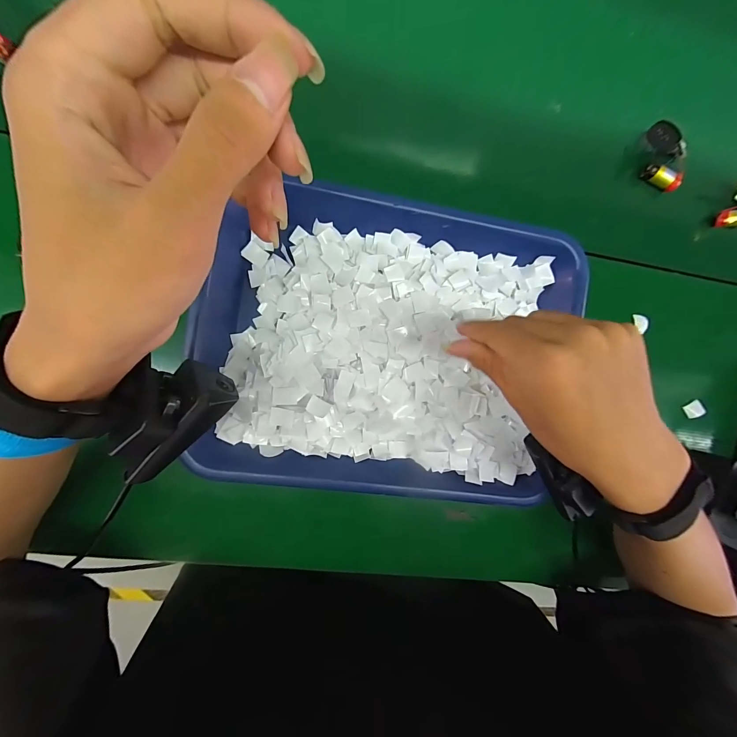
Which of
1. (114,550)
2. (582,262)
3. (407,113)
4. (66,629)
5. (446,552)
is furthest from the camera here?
(407,113)

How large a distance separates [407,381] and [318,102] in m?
0.745

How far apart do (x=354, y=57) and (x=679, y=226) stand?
66.7cm

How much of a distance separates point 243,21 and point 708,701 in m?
0.416

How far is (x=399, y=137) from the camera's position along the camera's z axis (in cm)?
74.4

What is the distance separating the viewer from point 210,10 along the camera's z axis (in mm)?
92

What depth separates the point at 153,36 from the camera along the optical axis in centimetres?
9.5

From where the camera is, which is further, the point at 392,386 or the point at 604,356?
the point at 392,386

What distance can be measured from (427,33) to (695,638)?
922mm

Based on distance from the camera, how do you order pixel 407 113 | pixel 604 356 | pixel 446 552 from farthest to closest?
pixel 407 113 > pixel 446 552 > pixel 604 356

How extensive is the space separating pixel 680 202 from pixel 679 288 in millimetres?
104

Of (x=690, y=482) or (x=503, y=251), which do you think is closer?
(x=690, y=482)

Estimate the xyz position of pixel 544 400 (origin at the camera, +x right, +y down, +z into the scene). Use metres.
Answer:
(0.099, 0.018, 0.185)

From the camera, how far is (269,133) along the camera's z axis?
4.03 inches

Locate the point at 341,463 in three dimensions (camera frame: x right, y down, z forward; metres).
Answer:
(-0.024, 0.084, 0.291)

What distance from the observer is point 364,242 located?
30.1cm

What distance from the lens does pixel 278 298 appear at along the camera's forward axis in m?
0.290

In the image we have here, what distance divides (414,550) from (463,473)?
11.6 cm

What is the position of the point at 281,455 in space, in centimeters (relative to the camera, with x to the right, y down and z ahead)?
(-7.4, 7.5, 28.1)

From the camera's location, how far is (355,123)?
746mm

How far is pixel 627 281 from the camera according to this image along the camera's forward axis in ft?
1.553

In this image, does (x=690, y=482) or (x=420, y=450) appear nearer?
(x=690, y=482)

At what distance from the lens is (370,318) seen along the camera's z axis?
11.38 inches
